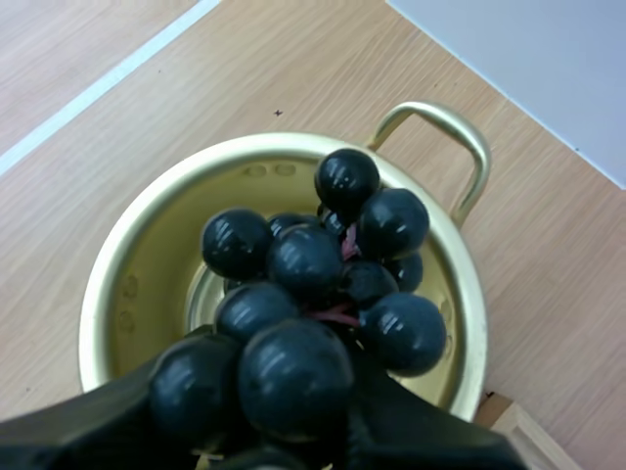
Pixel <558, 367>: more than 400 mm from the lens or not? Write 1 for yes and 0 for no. 0
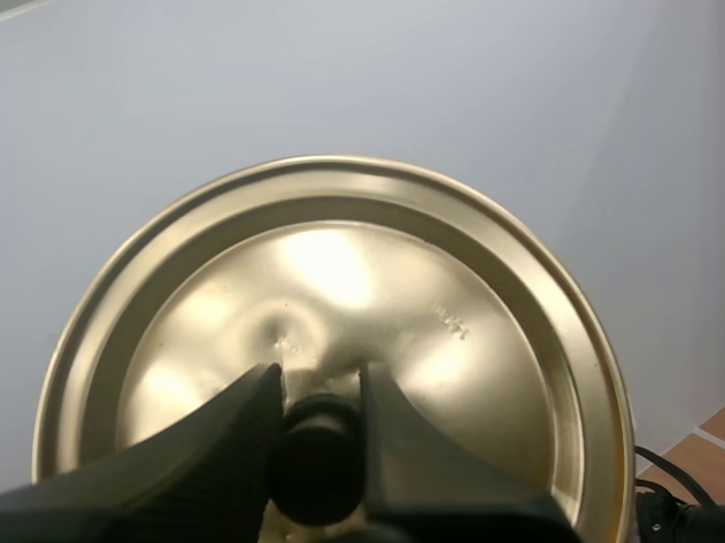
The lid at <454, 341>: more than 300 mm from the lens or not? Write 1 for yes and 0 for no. 0
